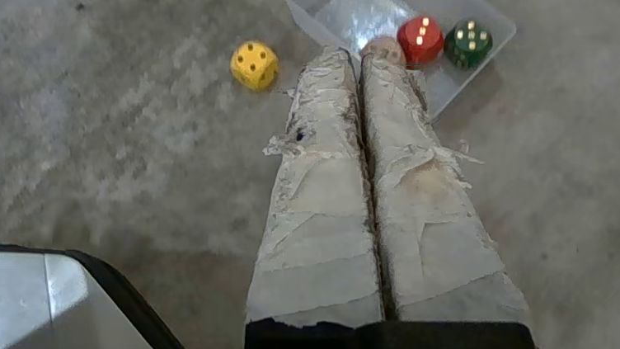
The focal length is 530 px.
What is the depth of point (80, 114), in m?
0.747
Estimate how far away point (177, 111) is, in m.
0.741
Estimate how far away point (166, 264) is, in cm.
66.7
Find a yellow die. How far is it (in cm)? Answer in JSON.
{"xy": [255, 63], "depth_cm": 70.6}
